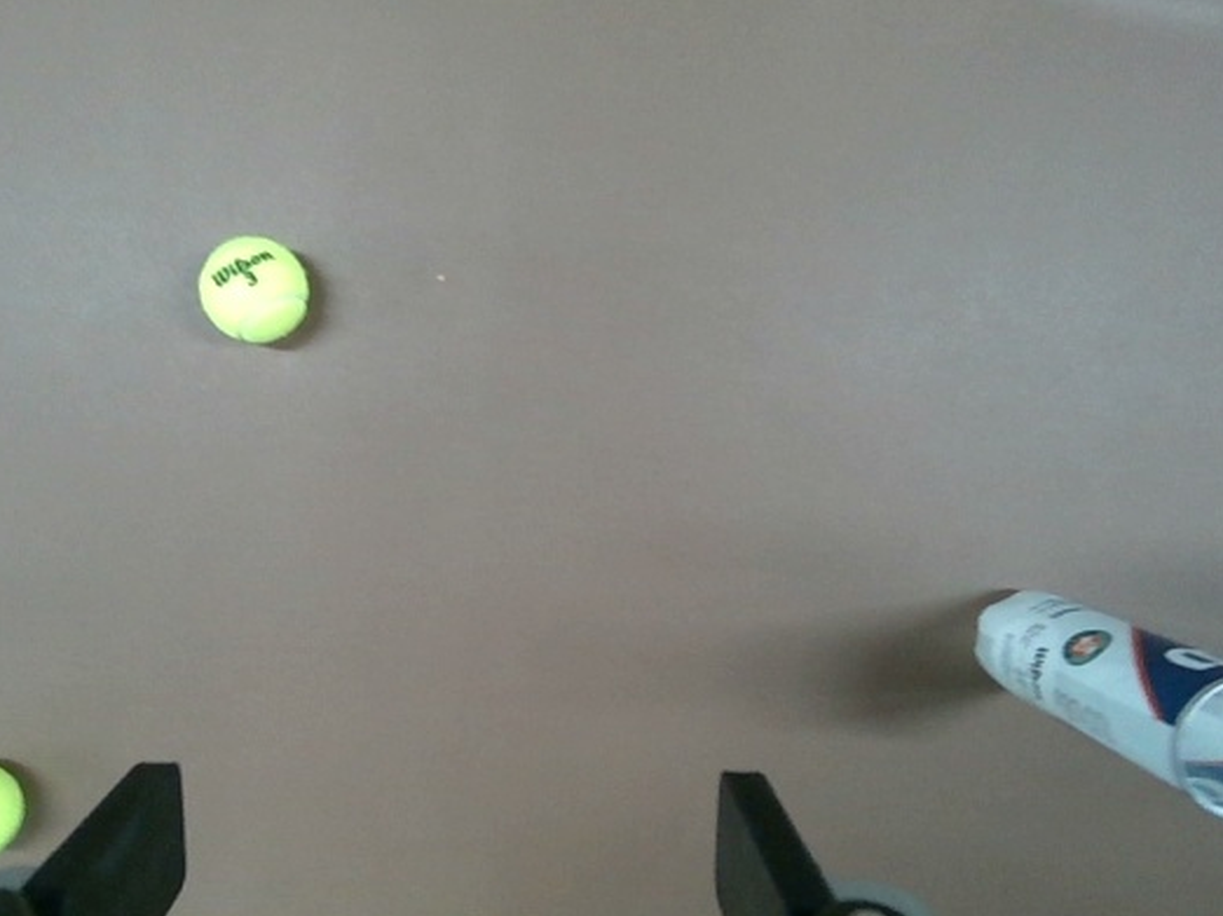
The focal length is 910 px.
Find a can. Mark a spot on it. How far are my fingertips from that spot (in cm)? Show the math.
Where the fingertips would meet: pixel (451, 821), depth ≈ 16.4 cm
Can: pixel (1160, 701), depth ≈ 46.9 cm
Forward = object depth - fingertip depth = 46.9 - 16.4 = 30.5 cm
Right of the fingertips ≈ 35.0 cm
Down from the fingertips ≈ 5.4 cm
Distance = √(forward² + right² + down²) = √(30.5² + 35.0² + 5.4²) = 46.7 cm
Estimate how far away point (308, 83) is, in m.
0.615
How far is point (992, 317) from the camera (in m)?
0.633
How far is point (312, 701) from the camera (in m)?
0.658
